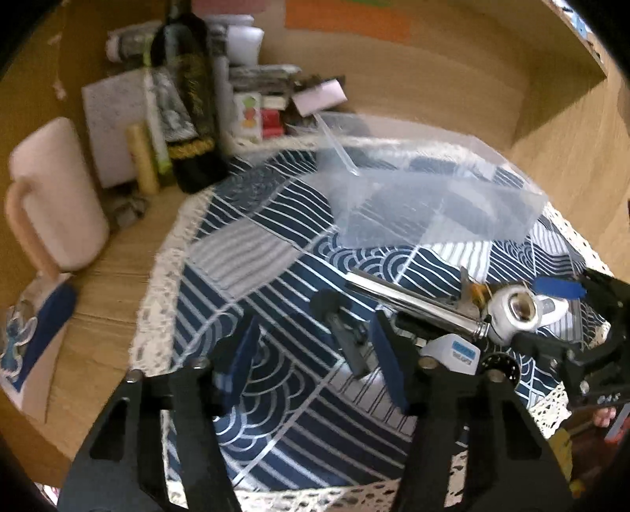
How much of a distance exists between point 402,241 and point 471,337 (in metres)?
0.101

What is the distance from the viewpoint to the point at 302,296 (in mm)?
164

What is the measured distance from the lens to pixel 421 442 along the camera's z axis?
0.141 feet

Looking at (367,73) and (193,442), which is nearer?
(193,442)

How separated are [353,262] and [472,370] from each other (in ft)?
0.393

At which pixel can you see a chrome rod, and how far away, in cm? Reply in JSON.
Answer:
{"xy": [409, 303], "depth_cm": 14.7}

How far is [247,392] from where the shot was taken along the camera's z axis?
4.44 inches

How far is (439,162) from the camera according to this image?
0.349 meters

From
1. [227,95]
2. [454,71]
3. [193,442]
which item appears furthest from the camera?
[454,71]

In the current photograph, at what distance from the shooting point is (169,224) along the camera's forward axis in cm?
21.8

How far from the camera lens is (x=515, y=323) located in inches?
4.58

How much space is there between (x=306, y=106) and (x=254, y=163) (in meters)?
0.113

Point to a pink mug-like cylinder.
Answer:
(54,196)

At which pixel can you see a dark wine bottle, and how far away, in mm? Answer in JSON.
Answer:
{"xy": [193, 98], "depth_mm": 181}

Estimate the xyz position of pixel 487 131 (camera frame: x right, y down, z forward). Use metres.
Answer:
(0.381, -0.272, 0.380)

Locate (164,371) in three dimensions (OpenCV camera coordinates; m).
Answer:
(-0.092, 0.071, 0.115)

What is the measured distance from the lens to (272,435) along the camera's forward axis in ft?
0.317

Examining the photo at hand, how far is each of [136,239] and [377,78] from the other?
0.429 meters

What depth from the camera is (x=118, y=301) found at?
0.500ft

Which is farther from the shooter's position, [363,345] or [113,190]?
[113,190]
